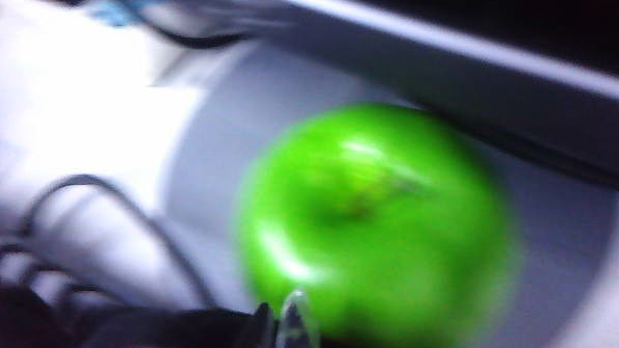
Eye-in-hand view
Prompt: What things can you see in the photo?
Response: There is a green apple, a grey surface, and some dark cables on a white surface.

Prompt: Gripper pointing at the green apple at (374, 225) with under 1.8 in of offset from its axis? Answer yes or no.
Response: Yes.

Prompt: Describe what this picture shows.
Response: A blurry close-up shows a shiny green apple on a grey surface, with dark cables nearby and part of a dark gripper at the bottom edge.

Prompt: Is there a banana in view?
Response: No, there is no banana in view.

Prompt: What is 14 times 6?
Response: 14 times 6 is 84.

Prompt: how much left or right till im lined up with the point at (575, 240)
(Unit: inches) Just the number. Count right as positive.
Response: 4.1

